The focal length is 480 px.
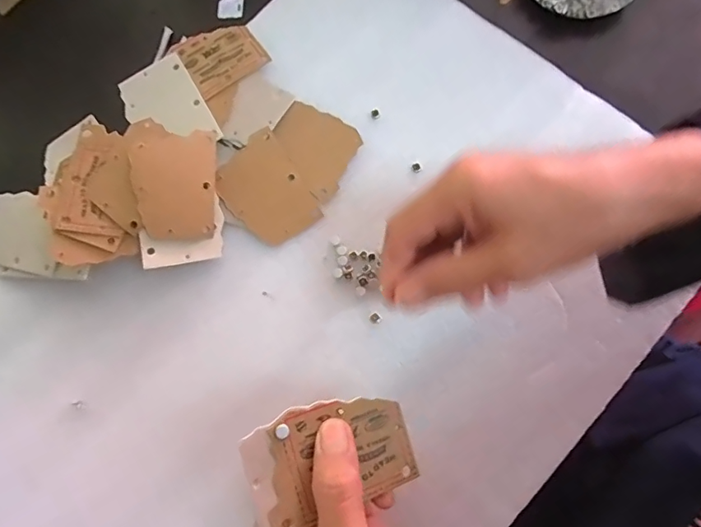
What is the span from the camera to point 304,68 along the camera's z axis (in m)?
0.366

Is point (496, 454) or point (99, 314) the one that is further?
point (99, 314)

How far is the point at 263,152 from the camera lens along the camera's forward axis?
348 mm

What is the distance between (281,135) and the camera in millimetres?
352

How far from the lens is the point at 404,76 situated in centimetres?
35.2

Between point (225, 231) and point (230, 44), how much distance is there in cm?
15.1

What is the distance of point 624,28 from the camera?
0.372 metres

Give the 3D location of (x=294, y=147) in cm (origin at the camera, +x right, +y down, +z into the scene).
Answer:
(-4.0, -8.4, 34.9)

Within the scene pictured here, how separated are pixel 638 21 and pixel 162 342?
0.428 metres

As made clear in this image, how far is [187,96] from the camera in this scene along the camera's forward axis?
0.361 metres

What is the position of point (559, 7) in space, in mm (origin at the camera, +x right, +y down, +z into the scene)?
(157, -192, 361)

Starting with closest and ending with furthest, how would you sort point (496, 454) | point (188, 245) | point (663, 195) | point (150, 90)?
point (663, 195) < point (496, 454) < point (188, 245) < point (150, 90)

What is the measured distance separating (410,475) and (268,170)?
0.220 meters

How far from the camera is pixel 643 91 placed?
359 millimetres

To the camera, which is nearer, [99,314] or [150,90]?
[99,314]

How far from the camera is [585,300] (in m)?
0.308

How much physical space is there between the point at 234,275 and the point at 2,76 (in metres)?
0.389

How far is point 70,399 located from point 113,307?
0.066m

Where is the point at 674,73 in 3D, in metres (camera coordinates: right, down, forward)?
(0.242, -0.142, 0.360)

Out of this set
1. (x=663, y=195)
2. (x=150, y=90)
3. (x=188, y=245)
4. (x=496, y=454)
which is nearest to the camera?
(x=663, y=195)

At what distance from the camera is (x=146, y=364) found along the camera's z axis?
32.4 cm

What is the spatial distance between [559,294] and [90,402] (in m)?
0.316

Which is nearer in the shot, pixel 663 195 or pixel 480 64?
pixel 663 195
